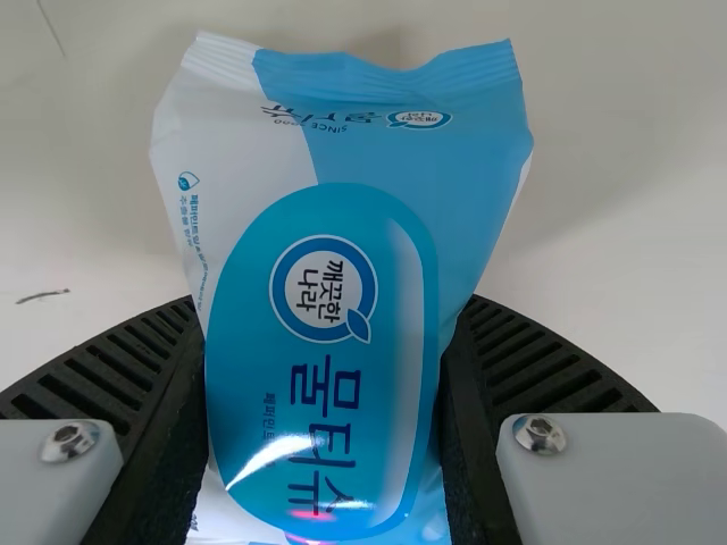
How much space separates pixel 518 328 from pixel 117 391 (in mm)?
79

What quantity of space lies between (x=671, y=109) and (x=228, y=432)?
153 mm

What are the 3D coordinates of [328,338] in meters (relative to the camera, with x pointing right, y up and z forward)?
(-0.007, -0.012, 0.083)

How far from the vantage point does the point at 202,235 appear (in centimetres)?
8.7

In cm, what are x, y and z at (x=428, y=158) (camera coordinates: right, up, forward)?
(1.3, 2.2, 8.7)

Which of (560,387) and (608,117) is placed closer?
(560,387)

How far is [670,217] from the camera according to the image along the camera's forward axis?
0.14m

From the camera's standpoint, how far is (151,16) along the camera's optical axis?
14.4 centimetres

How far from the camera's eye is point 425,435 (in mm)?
86

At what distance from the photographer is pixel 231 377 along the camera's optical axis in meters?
0.09

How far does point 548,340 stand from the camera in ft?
0.29

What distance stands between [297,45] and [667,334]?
0.15m

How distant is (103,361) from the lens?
0.282 feet

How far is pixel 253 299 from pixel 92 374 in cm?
3.2

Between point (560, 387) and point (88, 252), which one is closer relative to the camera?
point (560, 387)

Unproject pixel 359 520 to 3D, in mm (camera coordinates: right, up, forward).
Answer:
(-1, -49, 87)

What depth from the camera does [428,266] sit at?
85mm

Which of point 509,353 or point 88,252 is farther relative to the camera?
point 88,252

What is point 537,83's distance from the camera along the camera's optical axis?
0.14 metres

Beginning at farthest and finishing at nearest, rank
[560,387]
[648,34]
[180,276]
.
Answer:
[180,276], [648,34], [560,387]

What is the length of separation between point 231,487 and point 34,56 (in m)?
0.16

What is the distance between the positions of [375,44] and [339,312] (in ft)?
0.32

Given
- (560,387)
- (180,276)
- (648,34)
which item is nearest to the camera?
(560,387)
